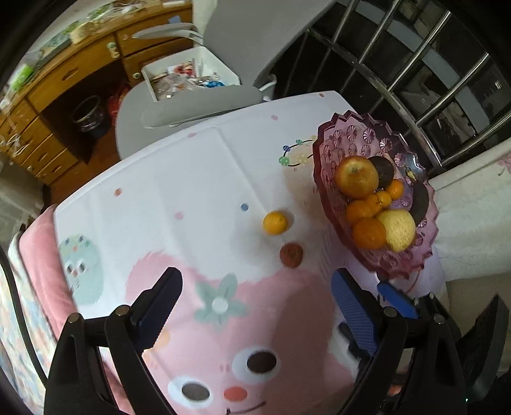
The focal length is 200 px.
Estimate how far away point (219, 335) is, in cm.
22.2
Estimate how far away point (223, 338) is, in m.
0.222
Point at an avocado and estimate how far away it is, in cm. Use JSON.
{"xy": [384, 166], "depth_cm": 26.6}
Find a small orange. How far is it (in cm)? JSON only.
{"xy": [394, 189], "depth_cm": 27.8}
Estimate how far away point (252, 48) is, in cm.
35.6
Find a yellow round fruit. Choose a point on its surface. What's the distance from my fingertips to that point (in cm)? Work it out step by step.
Where the fingertips would meet: pixel (254, 268), depth ≈ 13.1 cm
Yellow round fruit: pixel (275, 221), depth ≈ 23.8 cm
Ahead = object depth - fingertip depth = 23.8 - 13.1 = 10.7 cm
Right of the fingertips ≈ 2.6 cm
Down from the fingertips ≈ -3.0 cm
Distance = √(ahead² + right² + down²) = √(10.7² + 2.6² + (-3.0)²) = 11.4 cm
